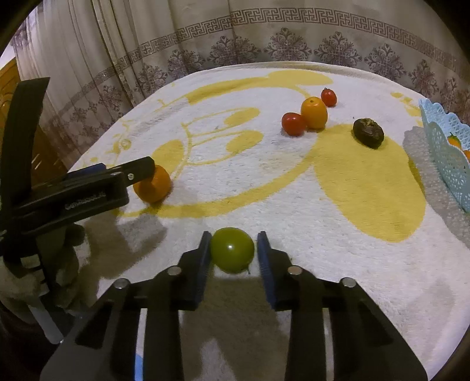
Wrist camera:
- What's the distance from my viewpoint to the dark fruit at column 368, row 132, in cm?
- It's roughly 15.2 cm from the lens.
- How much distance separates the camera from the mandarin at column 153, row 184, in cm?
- Maybe 15.9 cm.
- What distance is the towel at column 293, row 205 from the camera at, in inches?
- It's about 5.5 in away.
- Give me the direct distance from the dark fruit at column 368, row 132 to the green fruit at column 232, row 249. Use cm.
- I get 18.8 cm.
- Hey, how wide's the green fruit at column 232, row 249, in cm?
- roughly 2.8 cm
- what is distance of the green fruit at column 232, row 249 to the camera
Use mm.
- Looks like 106 mm.
